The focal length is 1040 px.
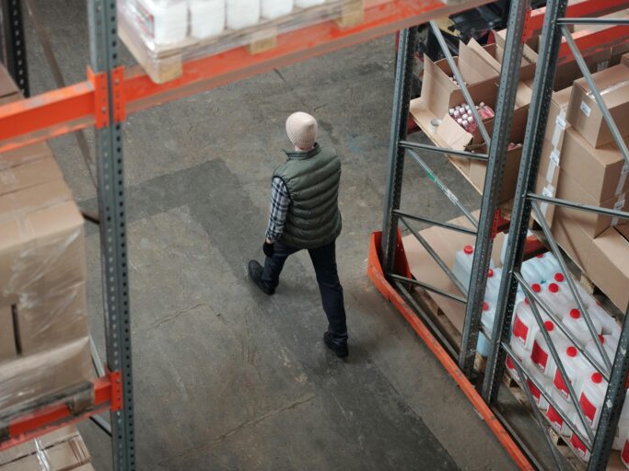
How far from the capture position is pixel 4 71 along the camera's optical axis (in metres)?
5.09

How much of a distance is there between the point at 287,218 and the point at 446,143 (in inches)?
48.4

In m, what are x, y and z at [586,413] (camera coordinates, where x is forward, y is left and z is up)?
(6.88, -1.79, -1.17)

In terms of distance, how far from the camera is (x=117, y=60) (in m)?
4.31

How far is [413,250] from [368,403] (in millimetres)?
1421

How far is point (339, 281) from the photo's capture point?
8.25m

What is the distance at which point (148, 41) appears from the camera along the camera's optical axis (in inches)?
173

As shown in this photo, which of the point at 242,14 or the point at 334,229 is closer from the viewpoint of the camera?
the point at 242,14

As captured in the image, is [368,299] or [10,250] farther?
[368,299]

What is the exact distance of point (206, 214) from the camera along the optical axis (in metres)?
9.03

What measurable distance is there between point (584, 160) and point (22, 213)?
3.37 meters

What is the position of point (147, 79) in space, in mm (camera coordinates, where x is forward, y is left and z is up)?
(4491, 721, 675)

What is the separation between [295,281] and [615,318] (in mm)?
2736

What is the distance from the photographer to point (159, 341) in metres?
7.97

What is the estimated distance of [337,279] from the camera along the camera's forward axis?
776 centimetres

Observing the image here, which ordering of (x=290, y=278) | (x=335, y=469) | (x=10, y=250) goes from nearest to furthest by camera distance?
(x=10, y=250) → (x=335, y=469) → (x=290, y=278)

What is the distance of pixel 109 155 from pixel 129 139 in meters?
5.34

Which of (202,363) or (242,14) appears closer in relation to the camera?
(242,14)

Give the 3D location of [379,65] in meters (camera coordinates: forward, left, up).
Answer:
(10.83, -0.68, 1.77)

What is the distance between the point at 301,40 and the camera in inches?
189

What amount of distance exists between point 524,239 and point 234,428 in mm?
2457

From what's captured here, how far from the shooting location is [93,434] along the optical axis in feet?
24.2

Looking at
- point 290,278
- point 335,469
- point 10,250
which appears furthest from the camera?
point 290,278
